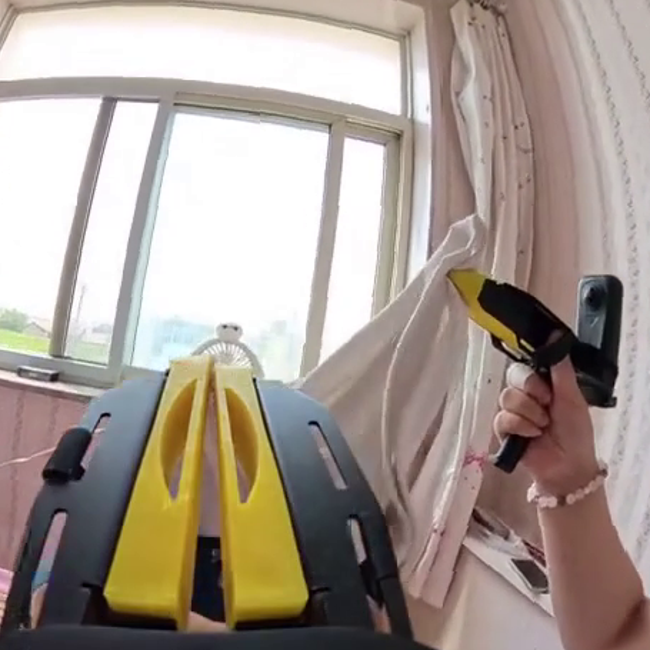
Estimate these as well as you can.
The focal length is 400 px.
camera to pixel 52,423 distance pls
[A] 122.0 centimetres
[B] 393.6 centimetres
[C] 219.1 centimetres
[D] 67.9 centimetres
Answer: A
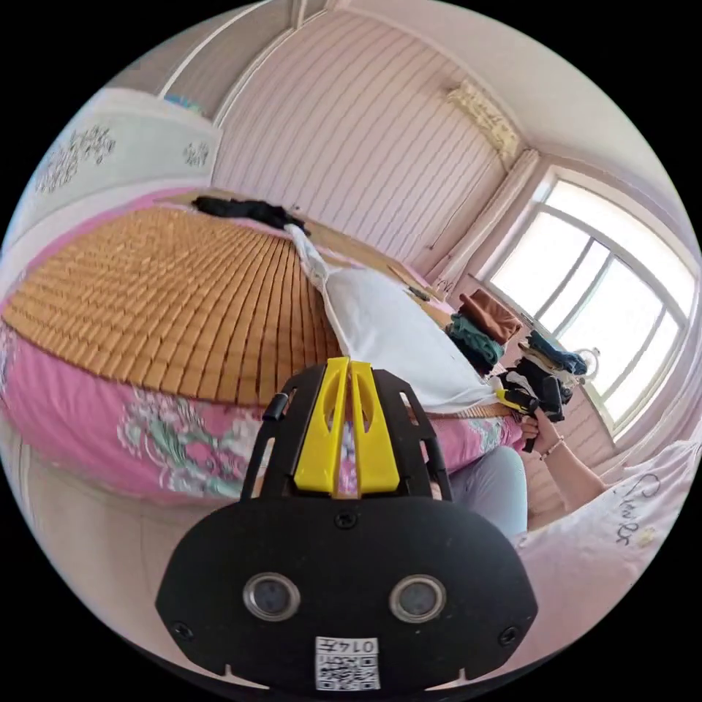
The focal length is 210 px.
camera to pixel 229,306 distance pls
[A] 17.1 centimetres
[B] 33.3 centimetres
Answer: B
